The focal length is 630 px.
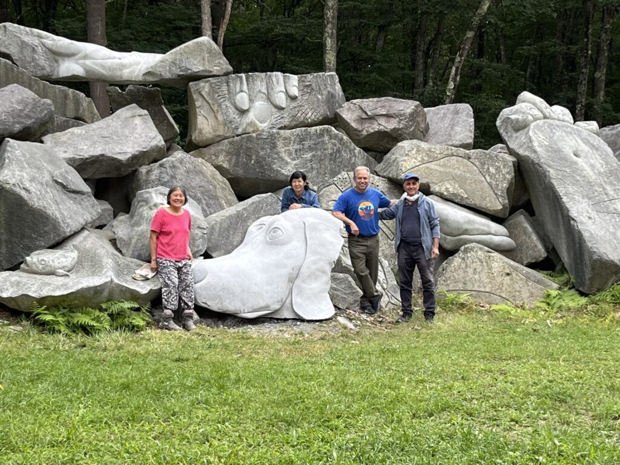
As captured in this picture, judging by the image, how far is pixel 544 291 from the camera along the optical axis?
892 cm

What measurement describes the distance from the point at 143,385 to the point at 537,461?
261 centimetres

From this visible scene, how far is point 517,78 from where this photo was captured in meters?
19.8

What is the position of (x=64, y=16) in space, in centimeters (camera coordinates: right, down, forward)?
(-750, -661, 1920)

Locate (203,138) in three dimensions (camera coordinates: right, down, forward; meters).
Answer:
(-1.79, -1.59, 10.59)

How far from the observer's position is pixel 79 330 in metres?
6.26

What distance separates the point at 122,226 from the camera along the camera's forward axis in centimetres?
816

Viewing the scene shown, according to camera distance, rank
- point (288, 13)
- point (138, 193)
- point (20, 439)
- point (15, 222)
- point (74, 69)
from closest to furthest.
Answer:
point (20, 439) < point (15, 222) < point (138, 193) < point (74, 69) < point (288, 13)

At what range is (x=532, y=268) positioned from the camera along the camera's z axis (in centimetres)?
1012

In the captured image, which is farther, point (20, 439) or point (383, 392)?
point (383, 392)

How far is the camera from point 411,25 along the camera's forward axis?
22.1 metres

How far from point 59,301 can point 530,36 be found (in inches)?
839

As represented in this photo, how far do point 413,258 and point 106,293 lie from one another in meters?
3.55

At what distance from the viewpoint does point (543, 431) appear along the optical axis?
3469 millimetres

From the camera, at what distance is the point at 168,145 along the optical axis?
11.2 metres

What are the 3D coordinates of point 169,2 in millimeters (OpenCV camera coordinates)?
(-4189, -6866, 18781)

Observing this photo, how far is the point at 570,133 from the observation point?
33.3 ft

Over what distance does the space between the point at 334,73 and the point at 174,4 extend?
8.60 m

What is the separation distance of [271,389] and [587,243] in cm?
602

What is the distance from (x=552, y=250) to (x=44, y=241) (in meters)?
7.52

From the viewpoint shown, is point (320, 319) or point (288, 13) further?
point (288, 13)

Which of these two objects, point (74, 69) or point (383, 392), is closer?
point (383, 392)

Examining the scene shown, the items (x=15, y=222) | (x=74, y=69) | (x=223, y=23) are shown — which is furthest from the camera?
(x=223, y=23)
